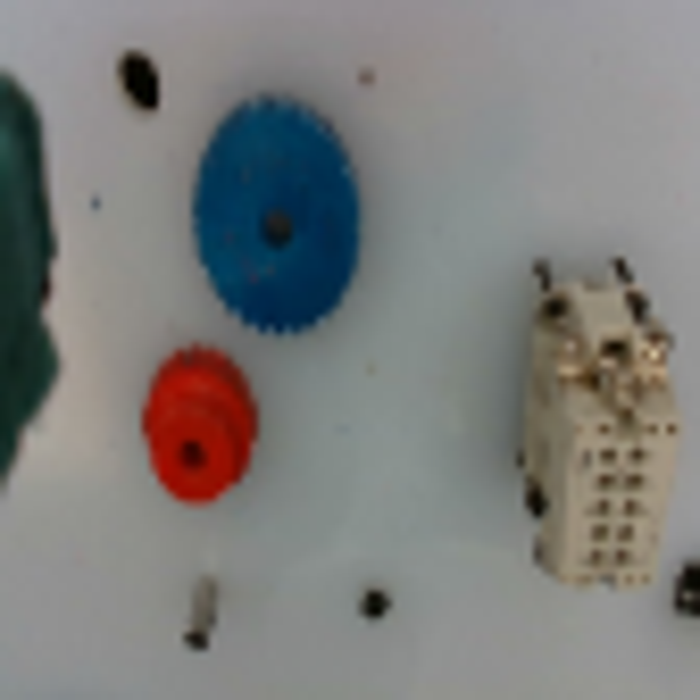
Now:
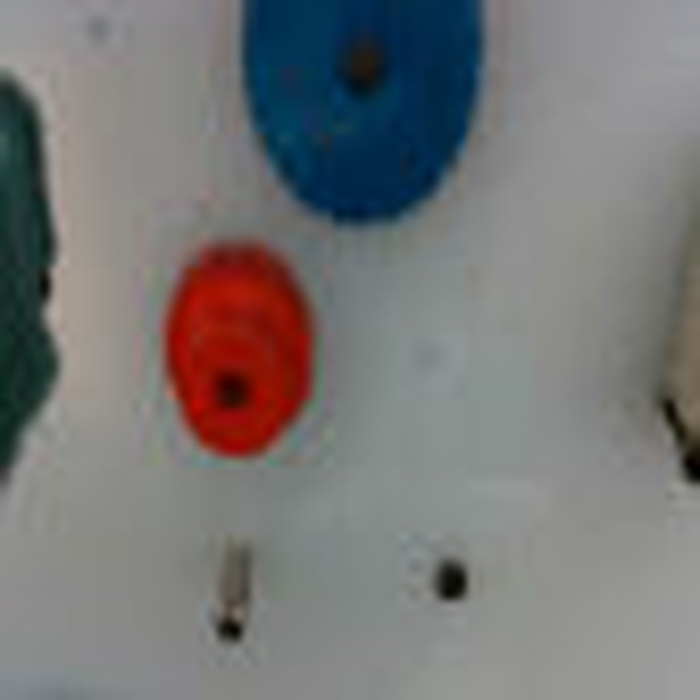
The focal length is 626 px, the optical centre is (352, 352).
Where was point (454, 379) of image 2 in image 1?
hidden
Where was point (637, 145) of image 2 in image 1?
out of view
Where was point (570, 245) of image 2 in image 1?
out of view
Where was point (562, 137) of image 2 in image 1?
out of view
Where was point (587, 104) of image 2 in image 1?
out of view
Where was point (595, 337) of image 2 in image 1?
out of view
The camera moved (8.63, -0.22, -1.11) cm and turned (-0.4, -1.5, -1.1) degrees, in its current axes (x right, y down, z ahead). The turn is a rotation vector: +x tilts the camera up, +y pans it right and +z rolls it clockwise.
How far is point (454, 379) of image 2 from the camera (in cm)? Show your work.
In image 1: hidden, so can't triangulate
Depth ≈ 30.1 cm
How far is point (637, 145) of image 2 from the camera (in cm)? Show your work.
In image 1: out of view, so can't triangulate
Depth ≈ 25.8 cm
